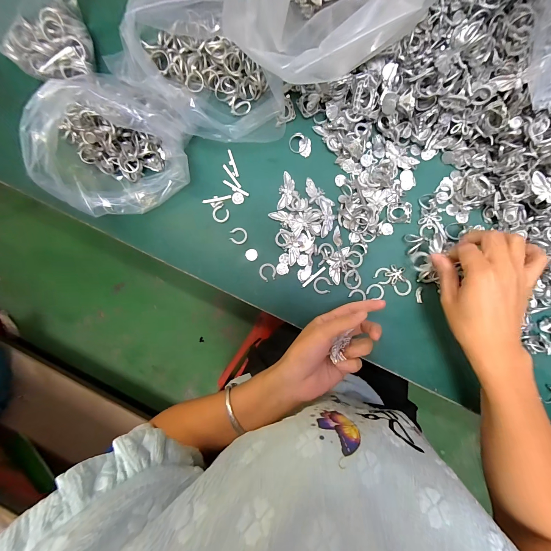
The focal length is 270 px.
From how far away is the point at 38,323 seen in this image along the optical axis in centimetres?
97.6

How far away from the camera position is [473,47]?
0.285 m

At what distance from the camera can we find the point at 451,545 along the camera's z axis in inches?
6.37

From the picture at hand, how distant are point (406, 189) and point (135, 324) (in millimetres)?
1052

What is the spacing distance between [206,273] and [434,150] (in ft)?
1.081

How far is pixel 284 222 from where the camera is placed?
13.48 inches

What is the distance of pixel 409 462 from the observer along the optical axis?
207mm

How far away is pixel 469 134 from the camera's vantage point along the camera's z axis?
31.8cm

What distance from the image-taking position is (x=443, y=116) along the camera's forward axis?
318mm

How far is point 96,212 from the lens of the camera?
323 mm

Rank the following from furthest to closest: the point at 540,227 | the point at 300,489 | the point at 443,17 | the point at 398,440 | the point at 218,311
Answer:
the point at 218,311, the point at 540,227, the point at 443,17, the point at 398,440, the point at 300,489

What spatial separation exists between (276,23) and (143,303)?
1.029 metres

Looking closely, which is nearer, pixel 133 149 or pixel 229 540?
pixel 229 540

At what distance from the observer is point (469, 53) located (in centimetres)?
28.7

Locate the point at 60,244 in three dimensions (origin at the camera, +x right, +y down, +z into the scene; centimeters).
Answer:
(-84.1, -11.7, 105.0)

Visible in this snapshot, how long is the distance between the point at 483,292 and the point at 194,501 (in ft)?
0.934

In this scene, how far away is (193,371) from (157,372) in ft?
0.468

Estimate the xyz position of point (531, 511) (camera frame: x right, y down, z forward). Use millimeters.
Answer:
(249, 230, 243)

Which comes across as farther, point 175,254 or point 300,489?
point 175,254

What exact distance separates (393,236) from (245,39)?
0.254 m

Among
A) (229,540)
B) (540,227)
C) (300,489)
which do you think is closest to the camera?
(229,540)

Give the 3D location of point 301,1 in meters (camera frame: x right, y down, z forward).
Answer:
(0.029, -0.303, 0.313)

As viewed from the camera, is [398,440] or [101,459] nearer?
[101,459]
